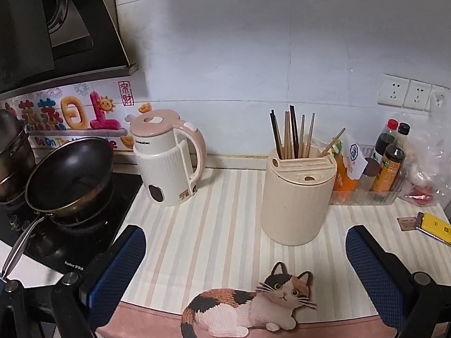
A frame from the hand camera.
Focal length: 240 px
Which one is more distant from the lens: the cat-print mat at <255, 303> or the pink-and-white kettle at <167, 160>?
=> the pink-and-white kettle
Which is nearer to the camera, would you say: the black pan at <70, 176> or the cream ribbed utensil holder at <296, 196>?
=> the cream ribbed utensil holder
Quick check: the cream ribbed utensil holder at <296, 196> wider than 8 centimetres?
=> yes
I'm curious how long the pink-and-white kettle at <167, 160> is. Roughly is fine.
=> approximately 26 centimetres
